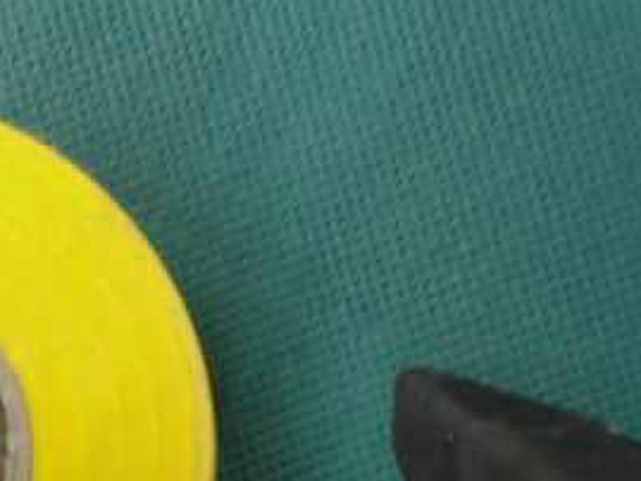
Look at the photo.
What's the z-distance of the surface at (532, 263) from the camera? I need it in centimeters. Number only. 17.5
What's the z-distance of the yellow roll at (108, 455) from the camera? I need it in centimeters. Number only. 14.7
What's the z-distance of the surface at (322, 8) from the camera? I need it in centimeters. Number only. 17.7
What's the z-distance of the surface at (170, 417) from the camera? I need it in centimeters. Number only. 14.8
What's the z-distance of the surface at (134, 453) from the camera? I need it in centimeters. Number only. 14.7
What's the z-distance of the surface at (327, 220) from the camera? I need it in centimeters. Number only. 17.5
